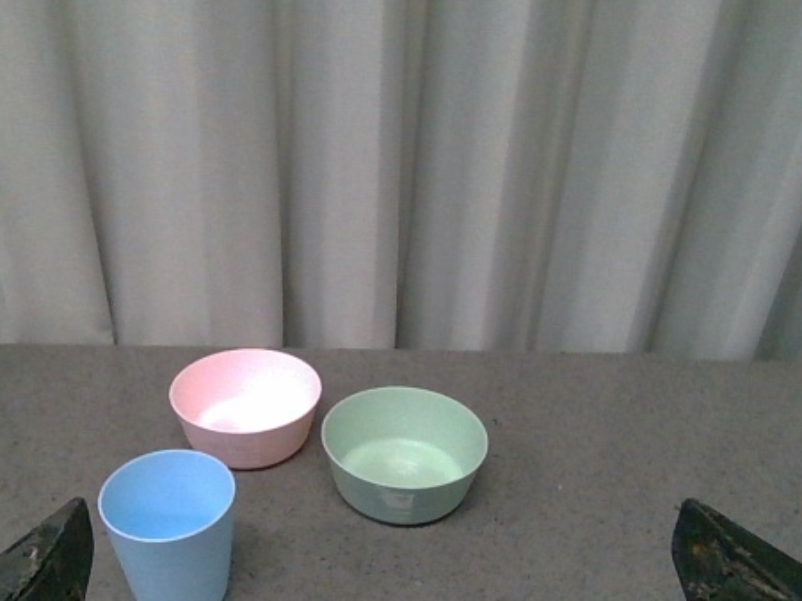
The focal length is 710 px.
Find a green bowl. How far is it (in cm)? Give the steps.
Position in the image: (406, 448)
Opposite edges: (328, 455), (486, 455)
Span in the image = 486 - 328 = 158 px
Real span ~ 11.4 cm
Distance from the camera = focal length * real span / span in the image = 710 * 11.4 / 158 = 51.2 cm
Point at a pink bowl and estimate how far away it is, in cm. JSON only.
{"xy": [244, 404], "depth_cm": 60.9}
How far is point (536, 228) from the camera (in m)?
0.690
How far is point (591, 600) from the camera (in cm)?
43.4
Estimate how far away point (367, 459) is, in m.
0.544
